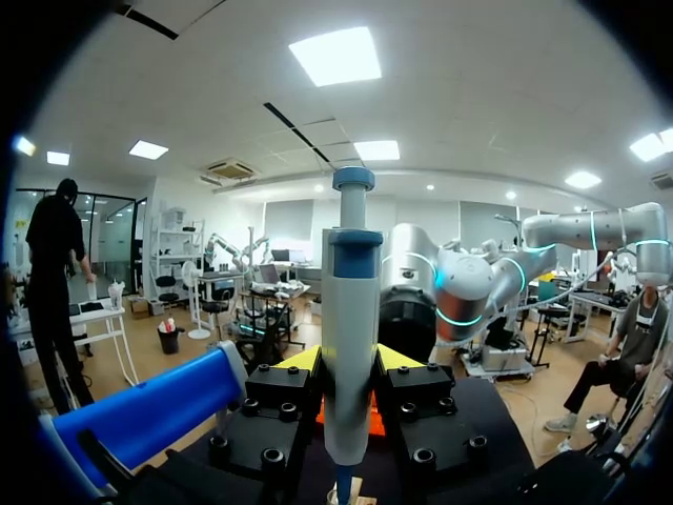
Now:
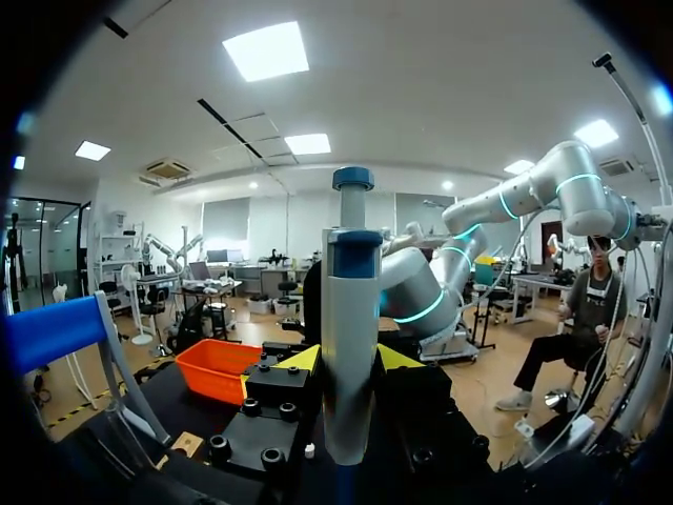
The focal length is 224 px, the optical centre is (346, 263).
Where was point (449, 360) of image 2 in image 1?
[507, 377]
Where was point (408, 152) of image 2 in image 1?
[475, 161]
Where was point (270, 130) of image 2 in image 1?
[340, 136]
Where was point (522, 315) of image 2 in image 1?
[575, 334]
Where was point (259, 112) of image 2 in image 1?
[329, 117]
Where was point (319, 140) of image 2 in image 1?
[388, 147]
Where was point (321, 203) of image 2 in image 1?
[388, 207]
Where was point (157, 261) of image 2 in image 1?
[220, 259]
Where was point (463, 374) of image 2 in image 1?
[517, 391]
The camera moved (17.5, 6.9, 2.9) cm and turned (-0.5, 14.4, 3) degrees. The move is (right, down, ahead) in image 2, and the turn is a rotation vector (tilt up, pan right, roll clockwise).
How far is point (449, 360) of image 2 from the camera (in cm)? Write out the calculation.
Match in image 1: (507, 377)
Lens distortion: too large to triangulate
Depth by eye ≈ 191.9 cm
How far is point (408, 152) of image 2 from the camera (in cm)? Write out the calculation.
Match in image 1: (475, 161)
Lens distortion: too large to triangulate
Depth by eye ≈ 303.7 cm
